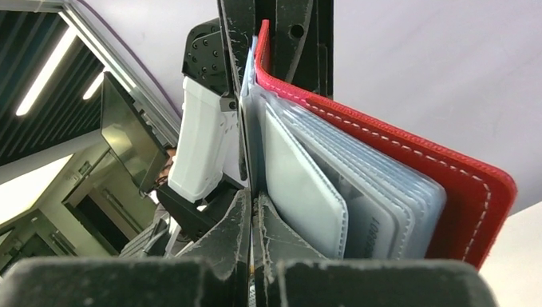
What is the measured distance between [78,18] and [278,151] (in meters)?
0.814

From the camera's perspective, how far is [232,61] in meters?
0.200

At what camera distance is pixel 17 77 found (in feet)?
9.292

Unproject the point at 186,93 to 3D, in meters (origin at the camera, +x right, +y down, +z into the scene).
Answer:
(-0.091, -0.064, 0.366)

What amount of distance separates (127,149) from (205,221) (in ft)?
1.439

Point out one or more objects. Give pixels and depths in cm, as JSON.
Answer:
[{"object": "red cover", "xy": [438, 172], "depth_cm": 9.3}]

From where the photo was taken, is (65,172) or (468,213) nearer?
(468,213)

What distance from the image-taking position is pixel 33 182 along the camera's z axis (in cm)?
422.8

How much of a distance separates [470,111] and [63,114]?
434.3 centimetres

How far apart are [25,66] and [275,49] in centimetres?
339.5

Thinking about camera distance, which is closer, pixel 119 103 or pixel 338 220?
pixel 338 220

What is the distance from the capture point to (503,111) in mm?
610

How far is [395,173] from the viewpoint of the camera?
3.77 inches

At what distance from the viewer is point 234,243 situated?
0.286 feet

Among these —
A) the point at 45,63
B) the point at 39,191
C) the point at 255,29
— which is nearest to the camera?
the point at 255,29

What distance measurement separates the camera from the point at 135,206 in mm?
5043

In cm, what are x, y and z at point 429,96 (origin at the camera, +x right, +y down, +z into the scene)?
(28.5, -10.3, 63.5)

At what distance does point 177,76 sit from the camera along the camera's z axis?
75.7 cm
